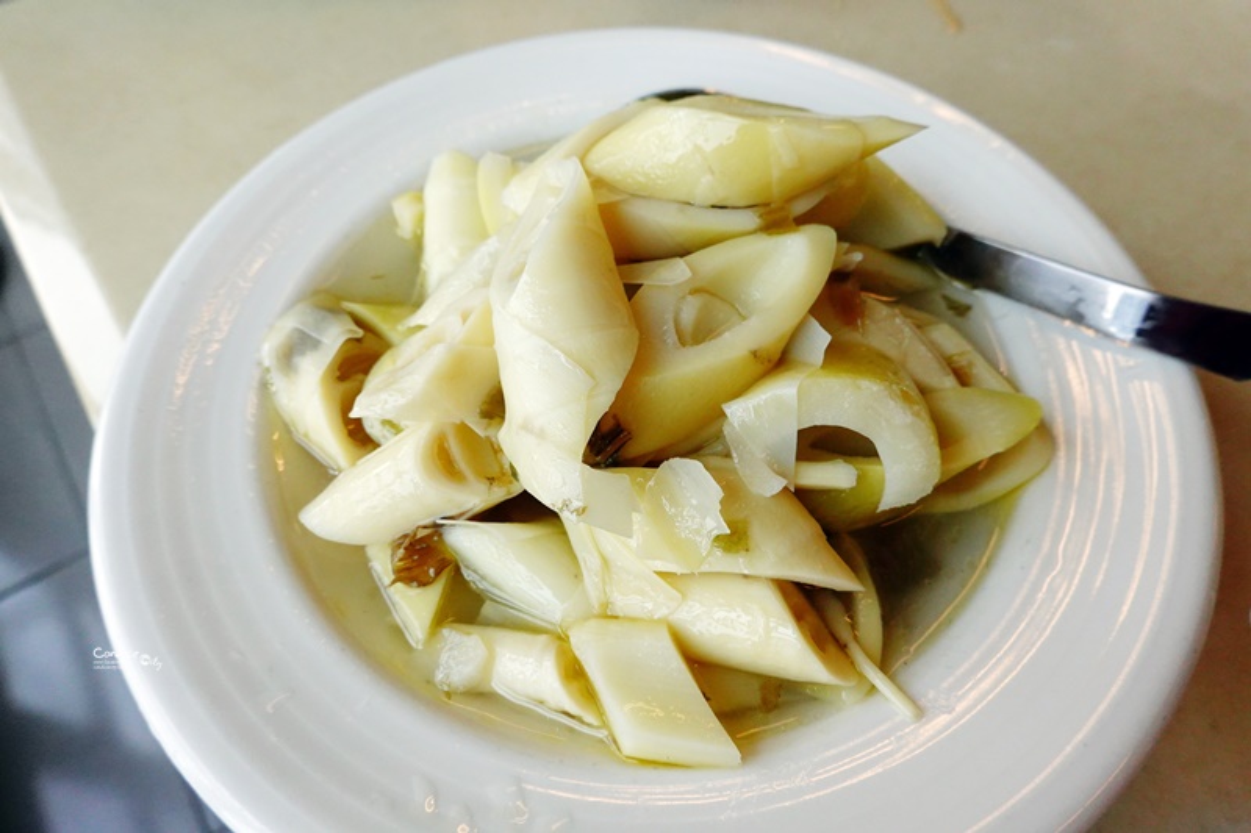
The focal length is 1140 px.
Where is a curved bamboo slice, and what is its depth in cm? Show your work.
Location: (412, 485)
Opposite edges: (301, 521), (502, 455)
Size in the image = sqrt((502 - 301)**2 + (521 - 455)**2) = 212 px
Actual size ~ 4.5 cm
Depth = focal length * actual size / size in the image = 1140 * 4.5 / 212 = 24.2 cm
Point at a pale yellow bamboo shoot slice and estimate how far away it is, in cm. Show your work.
Location: (557, 335)
Opposite edges: (554, 507), (566, 160)
Size in the image = sqrt((566 - 554)**2 + (507 - 160)**2) = 347 px
Actual size ~ 6.5 cm
Depth = focal length * actual size / size in the image = 1140 * 6.5 / 347 = 21.4 cm
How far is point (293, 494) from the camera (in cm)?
25.6
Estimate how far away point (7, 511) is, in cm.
33.0
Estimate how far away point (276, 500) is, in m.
0.25
